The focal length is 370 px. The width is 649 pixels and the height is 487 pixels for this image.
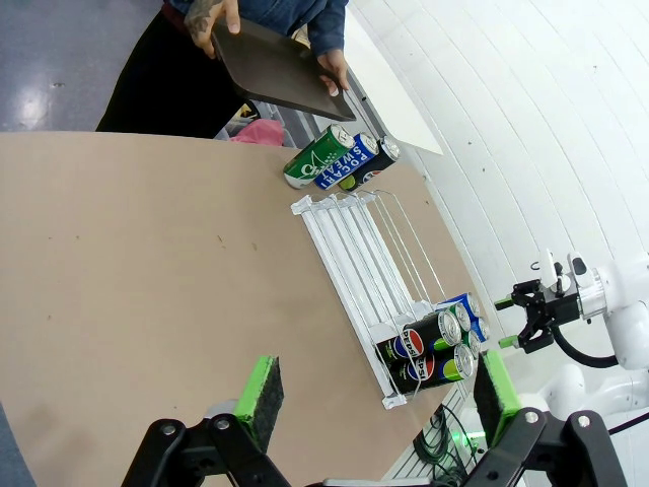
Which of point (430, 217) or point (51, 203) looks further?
point (430, 217)

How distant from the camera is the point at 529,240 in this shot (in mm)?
1737

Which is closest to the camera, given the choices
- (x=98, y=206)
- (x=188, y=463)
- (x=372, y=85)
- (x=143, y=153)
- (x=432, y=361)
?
(x=188, y=463)

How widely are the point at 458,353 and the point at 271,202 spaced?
1.233 feet

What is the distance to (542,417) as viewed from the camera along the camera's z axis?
0.087m

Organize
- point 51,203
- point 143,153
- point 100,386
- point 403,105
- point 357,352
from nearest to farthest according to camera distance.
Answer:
point 100,386
point 51,203
point 143,153
point 357,352
point 403,105

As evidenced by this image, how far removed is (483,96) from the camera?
1751mm

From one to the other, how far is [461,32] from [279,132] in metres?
1.196

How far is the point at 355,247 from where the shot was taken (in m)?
0.691

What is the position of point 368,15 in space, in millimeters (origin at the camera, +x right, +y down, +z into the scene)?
(290, -1507, 2051)

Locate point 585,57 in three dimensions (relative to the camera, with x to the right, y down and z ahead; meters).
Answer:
(1.342, -0.977, 1.355)

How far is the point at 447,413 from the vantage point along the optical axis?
939 mm

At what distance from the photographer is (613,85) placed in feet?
4.261

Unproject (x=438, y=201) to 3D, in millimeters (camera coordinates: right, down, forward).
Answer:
(653, -264, 2018)

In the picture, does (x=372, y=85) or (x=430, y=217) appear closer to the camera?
(x=430, y=217)

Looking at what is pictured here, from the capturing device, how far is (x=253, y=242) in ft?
1.699

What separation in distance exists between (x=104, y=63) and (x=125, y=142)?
164.5 centimetres

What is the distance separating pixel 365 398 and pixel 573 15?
209.1 cm

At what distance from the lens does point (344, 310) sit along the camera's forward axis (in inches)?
23.60

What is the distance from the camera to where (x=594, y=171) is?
145.5 centimetres

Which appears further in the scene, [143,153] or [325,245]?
[325,245]

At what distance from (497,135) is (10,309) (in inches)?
80.27

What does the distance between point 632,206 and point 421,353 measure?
5.350ft
